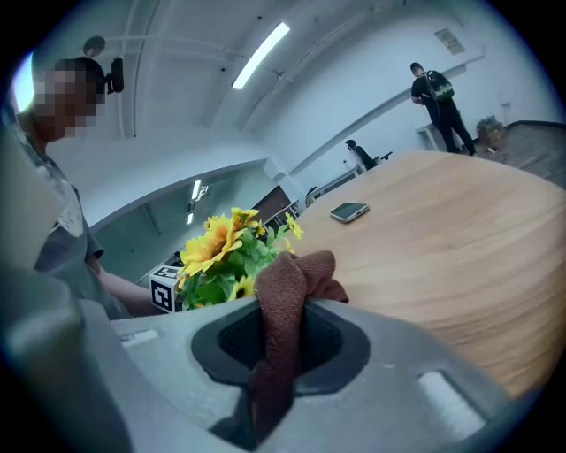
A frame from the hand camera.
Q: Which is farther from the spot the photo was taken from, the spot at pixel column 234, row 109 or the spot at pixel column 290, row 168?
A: the spot at pixel column 290, row 168
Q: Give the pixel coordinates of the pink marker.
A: There isn't a pink marker in this view.
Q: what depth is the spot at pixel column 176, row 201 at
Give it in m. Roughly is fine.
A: 4.0 meters
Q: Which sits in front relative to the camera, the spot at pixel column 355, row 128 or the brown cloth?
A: the brown cloth
